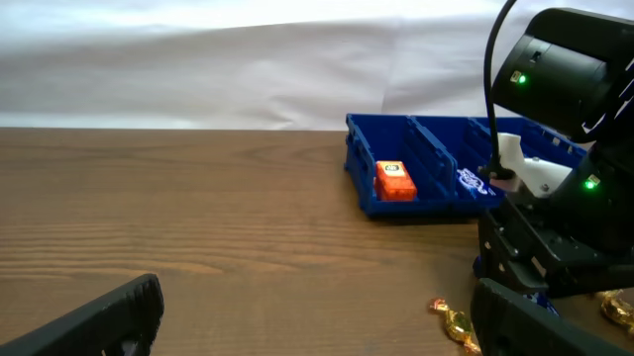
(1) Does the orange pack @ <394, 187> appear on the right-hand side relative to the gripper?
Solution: yep
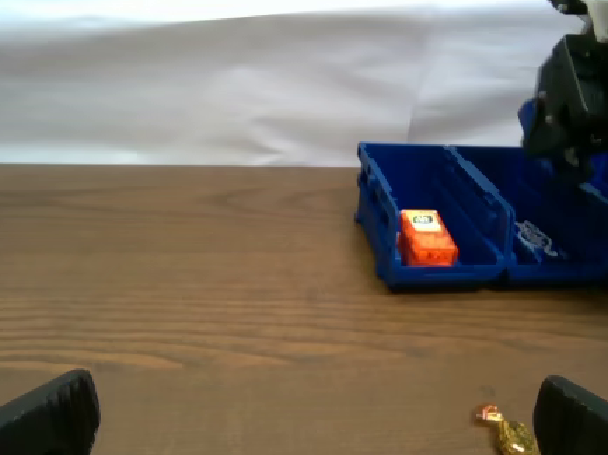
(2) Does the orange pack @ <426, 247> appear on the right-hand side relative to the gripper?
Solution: yep
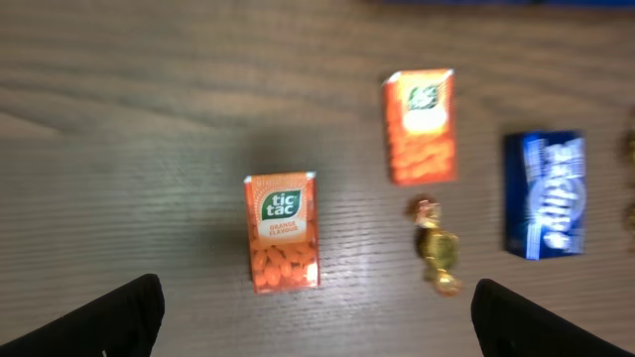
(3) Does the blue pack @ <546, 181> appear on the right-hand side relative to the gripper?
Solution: yep
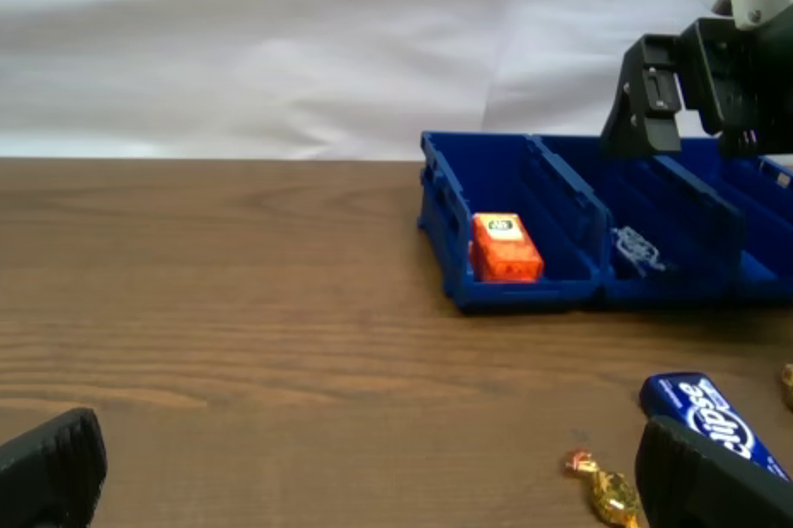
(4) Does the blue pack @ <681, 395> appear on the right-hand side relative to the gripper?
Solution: yep
